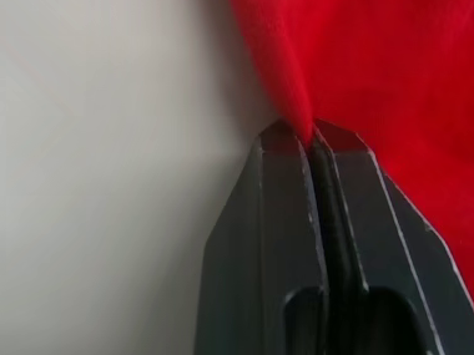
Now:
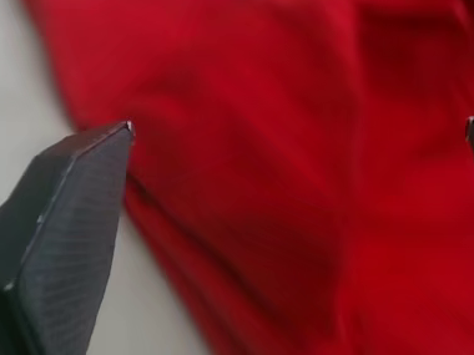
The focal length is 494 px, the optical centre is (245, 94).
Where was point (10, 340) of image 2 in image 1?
on the gripper
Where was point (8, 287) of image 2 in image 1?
on the gripper
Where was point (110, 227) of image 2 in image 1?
on the gripper
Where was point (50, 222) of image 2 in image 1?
on the gripper
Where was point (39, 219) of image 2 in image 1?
on the gripper
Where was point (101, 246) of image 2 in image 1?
on the gripper
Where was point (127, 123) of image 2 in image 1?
on the gripper
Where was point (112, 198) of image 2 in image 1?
on the gripper
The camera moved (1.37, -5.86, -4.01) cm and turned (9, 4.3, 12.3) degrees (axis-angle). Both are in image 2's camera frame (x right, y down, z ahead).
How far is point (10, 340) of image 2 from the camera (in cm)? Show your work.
In image 1: it moves with the camera, so can't triangulate
Depth ≈ 5.7 cm
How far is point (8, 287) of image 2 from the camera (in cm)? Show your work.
In image 1: it moves with the camera, so can't triangulate
Depth ≈ 5.5 cm
